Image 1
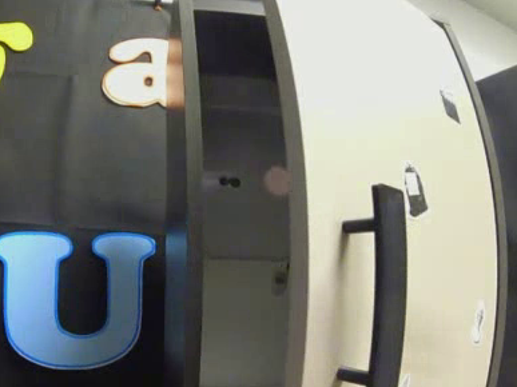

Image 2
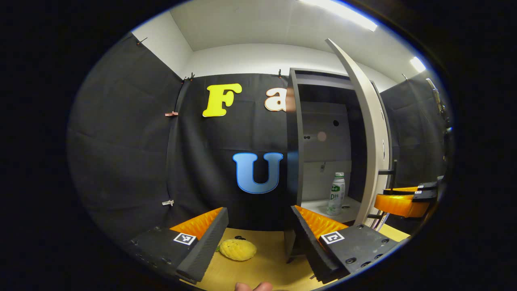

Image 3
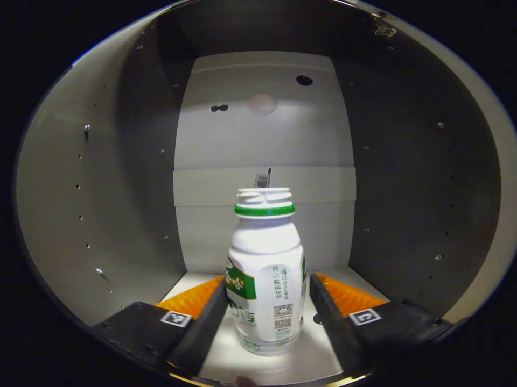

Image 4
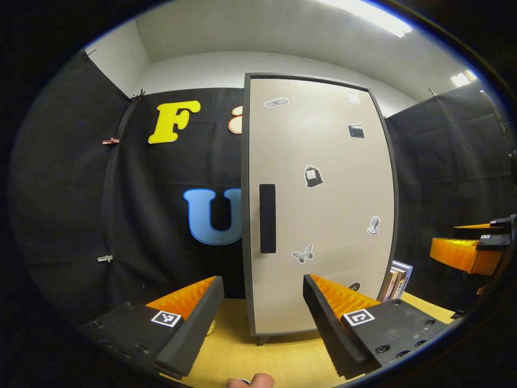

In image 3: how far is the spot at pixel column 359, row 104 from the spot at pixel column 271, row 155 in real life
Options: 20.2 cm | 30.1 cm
20.2 cm
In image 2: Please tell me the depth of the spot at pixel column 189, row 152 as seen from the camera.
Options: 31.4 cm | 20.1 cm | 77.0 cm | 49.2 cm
77.0 cm
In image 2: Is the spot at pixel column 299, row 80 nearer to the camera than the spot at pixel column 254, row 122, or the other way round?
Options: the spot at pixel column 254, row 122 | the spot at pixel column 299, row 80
the spot at pixel column 299, row 80
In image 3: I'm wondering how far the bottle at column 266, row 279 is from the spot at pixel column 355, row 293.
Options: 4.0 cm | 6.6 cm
6.6 cm
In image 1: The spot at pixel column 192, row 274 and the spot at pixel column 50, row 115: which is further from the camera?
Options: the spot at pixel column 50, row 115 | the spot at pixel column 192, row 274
the spot at pixel column 50, row 115
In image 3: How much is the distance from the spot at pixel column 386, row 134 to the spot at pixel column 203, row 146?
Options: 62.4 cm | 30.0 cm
30.0 cm
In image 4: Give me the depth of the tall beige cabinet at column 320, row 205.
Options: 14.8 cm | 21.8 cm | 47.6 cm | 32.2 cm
32.2 cm
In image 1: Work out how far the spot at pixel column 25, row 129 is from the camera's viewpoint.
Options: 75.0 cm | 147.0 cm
75.0 cm
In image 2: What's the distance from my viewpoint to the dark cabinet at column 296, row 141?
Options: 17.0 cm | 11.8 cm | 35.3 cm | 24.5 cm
35.3 cm
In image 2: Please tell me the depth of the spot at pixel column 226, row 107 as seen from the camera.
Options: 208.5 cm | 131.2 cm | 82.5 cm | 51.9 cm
82.5 cm
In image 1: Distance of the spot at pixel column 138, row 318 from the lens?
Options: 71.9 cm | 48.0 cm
71.9 cm
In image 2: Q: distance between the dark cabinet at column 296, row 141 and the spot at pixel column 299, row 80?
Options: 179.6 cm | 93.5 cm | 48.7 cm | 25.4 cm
25.4 cm
